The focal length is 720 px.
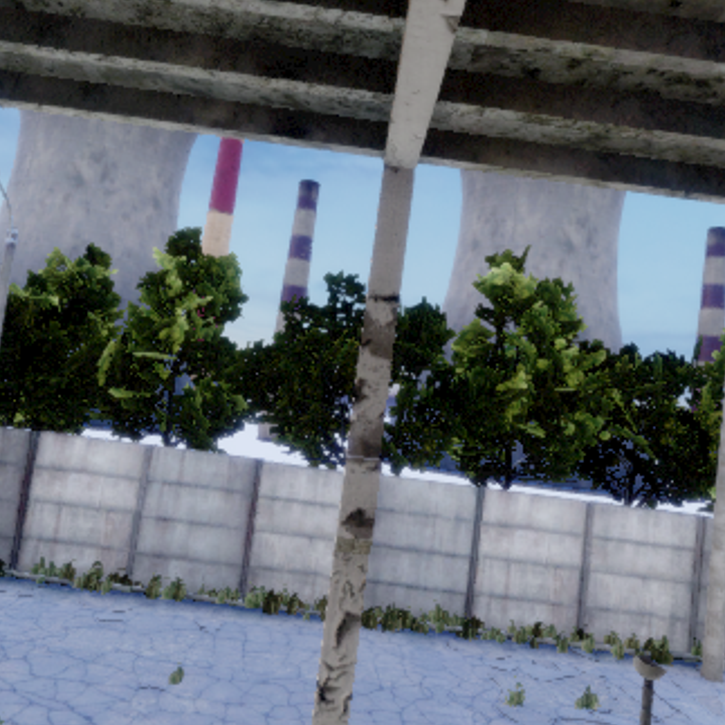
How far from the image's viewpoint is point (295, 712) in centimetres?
1284

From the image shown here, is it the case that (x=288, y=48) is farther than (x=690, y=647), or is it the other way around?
(x=690, y=647)

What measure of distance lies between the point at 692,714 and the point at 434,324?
491 inches

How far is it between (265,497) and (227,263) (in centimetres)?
878

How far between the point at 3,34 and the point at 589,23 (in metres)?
4.49

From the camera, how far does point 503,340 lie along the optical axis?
23.4 meters

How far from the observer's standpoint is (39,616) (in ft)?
53.0

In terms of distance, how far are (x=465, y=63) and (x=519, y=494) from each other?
51.7ft

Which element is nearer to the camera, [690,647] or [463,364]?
[690,647]

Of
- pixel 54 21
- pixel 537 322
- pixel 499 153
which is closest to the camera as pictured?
pixel 54 21

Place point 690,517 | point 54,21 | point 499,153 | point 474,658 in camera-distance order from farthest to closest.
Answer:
point 690,517
point 474,658
point 499,153
point 54,21

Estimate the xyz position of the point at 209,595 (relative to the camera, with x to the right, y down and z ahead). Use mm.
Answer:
(-3984, 6063, 19144)

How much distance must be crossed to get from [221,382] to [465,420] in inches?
300

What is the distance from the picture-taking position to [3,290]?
1881cm

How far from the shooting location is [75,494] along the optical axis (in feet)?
63.8

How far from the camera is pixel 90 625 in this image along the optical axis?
630 inches

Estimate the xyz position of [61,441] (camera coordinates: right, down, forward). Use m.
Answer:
(-8.10, 2.07, 19.54)

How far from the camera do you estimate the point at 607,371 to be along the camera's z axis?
25.4m

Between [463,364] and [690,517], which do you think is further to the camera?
[463,364]

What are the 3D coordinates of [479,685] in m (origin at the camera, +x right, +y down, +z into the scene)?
(2.45, 6.73, 15.36)

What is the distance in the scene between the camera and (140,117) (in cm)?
667

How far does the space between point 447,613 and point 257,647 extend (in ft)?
18.9

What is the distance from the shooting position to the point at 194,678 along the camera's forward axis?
45.1 ft
